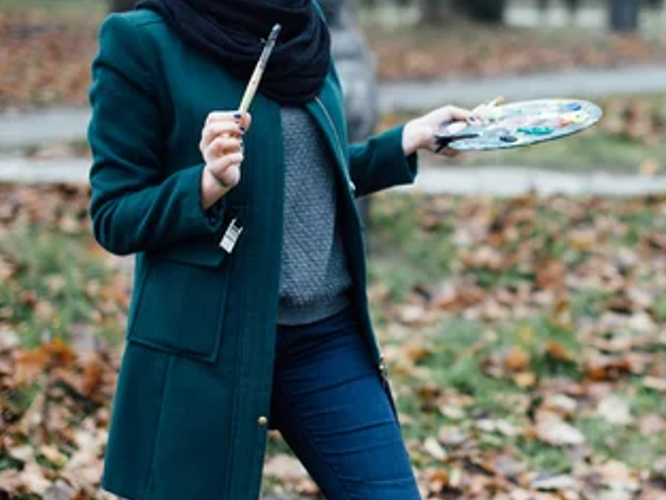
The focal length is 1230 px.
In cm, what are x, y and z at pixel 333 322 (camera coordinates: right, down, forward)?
(0, 16, 275)

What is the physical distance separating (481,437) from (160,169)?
9.36ft

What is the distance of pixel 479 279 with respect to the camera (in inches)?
277

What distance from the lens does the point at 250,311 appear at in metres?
2.54

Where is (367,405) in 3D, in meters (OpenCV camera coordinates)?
(0.07, 0.34, 2.69)

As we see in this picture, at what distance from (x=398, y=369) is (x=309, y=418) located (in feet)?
10.3

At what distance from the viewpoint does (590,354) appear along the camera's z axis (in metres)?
5.85

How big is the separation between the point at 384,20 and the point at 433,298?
736 inches

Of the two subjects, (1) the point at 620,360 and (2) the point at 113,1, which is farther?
(2) the point at 113,1

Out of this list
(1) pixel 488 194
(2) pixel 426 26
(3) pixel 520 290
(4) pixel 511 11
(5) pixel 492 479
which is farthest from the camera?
(4) pixel 511 11

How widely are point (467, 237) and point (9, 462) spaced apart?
3.65 metres

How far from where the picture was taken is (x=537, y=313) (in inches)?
252

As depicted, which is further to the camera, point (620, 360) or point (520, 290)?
point (520, 290)

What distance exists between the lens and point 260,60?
8.26ft

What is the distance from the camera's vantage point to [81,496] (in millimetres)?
4346

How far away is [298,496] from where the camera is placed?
4713 millimetres

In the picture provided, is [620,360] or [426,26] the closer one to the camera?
[620,360]

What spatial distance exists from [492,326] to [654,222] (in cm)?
188

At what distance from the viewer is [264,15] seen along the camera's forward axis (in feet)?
8.42

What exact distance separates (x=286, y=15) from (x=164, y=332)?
2.32 feet

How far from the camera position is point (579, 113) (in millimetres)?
2708

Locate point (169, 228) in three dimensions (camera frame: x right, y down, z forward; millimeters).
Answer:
(-319, -43, 2448)

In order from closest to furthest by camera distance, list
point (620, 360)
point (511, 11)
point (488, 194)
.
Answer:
point (620, 360)
point (488, 194)
point (511, 11)
